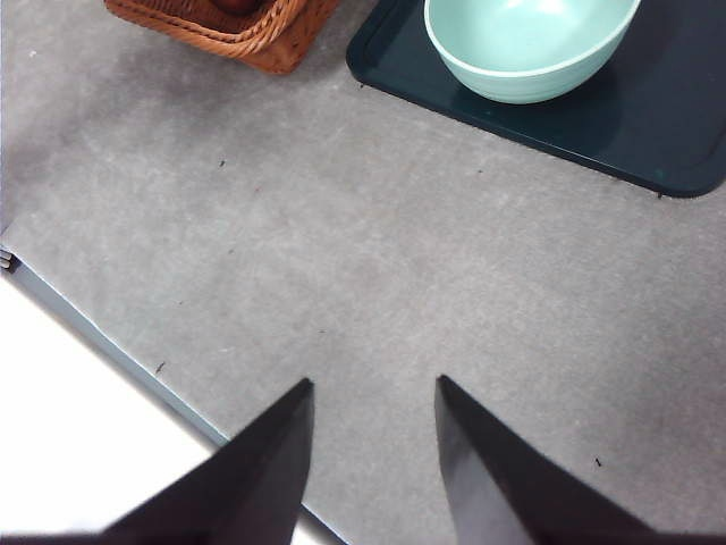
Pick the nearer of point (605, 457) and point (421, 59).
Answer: Should be point (605, 457).
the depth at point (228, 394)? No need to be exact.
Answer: I'd estimate 326mm.
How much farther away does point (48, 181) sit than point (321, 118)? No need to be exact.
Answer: Just about 67mm.
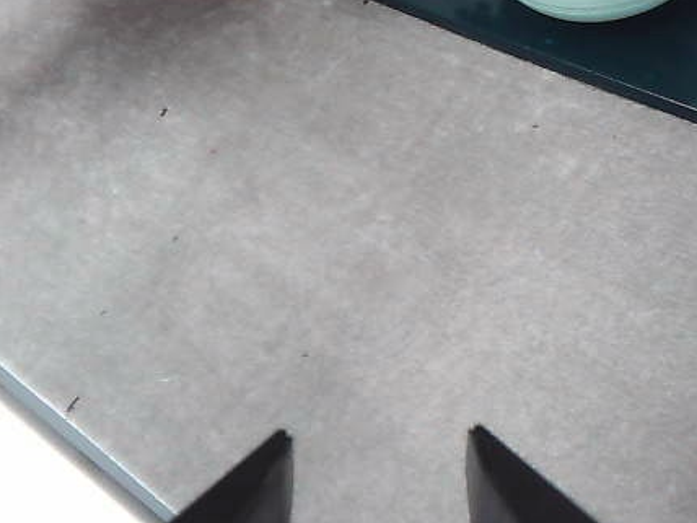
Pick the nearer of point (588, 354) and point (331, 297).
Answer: Should be point (588, 354).
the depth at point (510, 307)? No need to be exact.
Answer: I'd estimate 298mm.
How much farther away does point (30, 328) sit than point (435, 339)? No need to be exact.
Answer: Just about 73mm.
